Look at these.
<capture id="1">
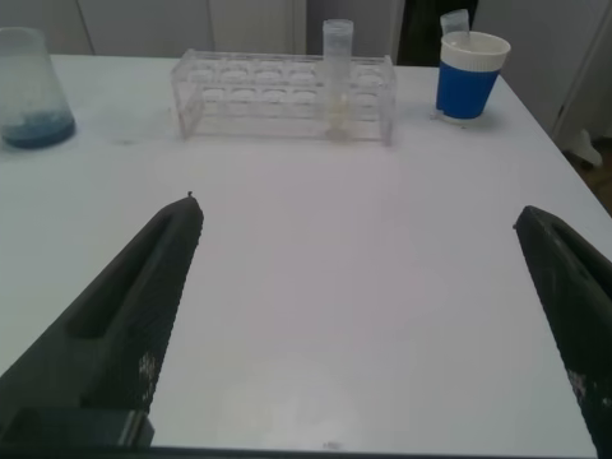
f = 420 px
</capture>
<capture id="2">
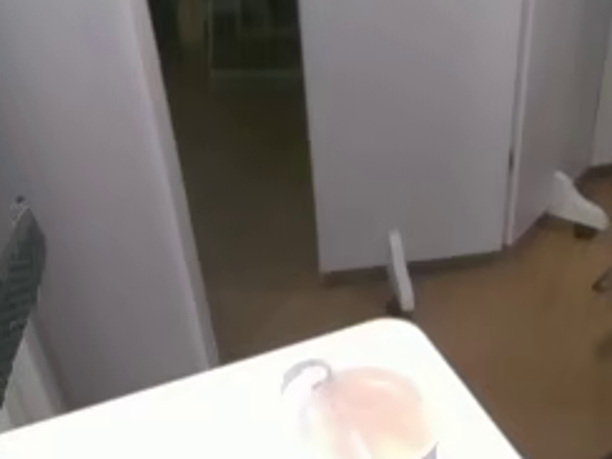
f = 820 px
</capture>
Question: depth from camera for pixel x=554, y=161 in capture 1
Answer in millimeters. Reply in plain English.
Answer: It's about 447 millimeters away.

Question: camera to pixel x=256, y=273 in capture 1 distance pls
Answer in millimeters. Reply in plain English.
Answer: Close to 327 millimeters.

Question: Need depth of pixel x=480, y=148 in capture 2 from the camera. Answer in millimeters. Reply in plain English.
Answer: Roughly 1634 millimeters from the viewpoint.

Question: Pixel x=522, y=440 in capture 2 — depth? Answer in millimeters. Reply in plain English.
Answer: 1391 millimeters, roughly.

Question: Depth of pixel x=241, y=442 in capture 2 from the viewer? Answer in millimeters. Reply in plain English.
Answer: It's roughly 518 millimeters from the lens.

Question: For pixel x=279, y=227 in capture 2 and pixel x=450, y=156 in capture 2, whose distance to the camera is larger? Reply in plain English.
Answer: Pixel x=279, y=227 in capture 2 is more distant.

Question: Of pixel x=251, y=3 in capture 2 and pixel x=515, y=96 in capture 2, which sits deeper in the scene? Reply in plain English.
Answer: Pixel x=251, y=3 in capture 2 is deeper.

